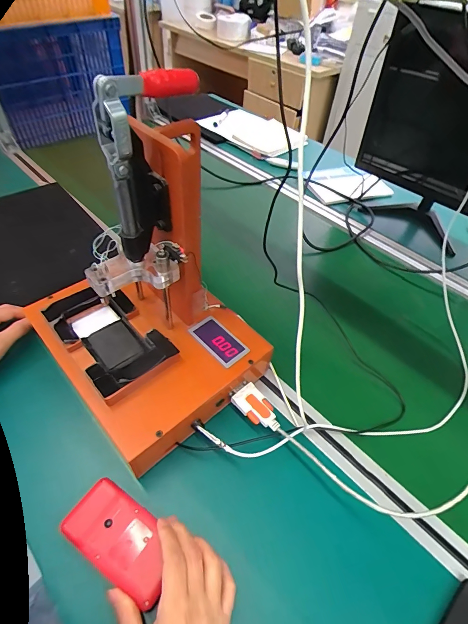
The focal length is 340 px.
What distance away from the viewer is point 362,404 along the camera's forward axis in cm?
51.2

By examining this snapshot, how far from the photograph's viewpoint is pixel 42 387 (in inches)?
18.91

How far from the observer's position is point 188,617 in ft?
0.928

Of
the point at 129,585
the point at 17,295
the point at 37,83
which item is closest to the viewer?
the point at 129,585

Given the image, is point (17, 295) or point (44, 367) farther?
point (17, 295)

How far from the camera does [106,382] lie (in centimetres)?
38.5

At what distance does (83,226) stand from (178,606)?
615mm

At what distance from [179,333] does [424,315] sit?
476 millimetres

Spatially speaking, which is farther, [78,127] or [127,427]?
[78,127]

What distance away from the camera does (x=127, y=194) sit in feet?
1.092

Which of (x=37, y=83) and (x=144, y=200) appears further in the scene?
(x=37, y=83)

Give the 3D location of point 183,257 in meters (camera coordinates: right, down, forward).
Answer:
(-0.054, -0.059, 0.367)

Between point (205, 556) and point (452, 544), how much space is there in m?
0.271

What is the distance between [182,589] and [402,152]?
1.312m

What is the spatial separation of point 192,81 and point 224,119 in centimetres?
101.1

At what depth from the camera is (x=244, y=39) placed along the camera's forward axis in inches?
91.48

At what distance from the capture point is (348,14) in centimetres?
203.7

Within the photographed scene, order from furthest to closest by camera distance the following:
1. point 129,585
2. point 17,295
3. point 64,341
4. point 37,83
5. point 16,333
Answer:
point 37,83 > point 17,295 > point 16,333 > point 64,341 > point 129,585

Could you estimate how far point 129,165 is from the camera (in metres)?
0.311

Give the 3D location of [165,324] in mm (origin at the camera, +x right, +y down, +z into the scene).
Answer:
(-94, 17, 470)

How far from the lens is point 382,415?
1.603 feet

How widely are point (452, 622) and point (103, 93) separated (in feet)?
1.859

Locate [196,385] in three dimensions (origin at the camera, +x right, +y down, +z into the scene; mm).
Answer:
(-44, 88, 406)
